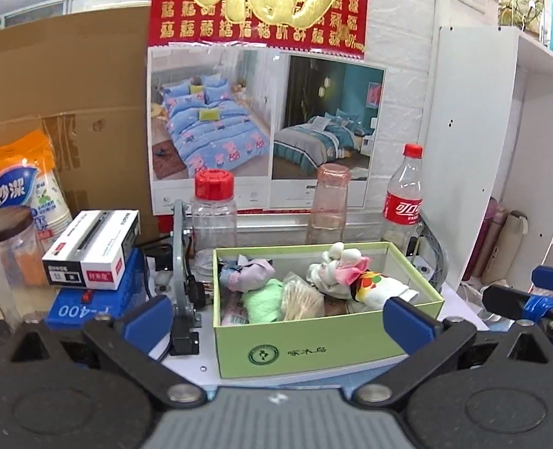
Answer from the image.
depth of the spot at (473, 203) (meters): 0.479
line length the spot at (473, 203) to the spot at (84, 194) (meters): 0.673
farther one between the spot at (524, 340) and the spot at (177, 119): spot at (177, 119)
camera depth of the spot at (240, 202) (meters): 0.560
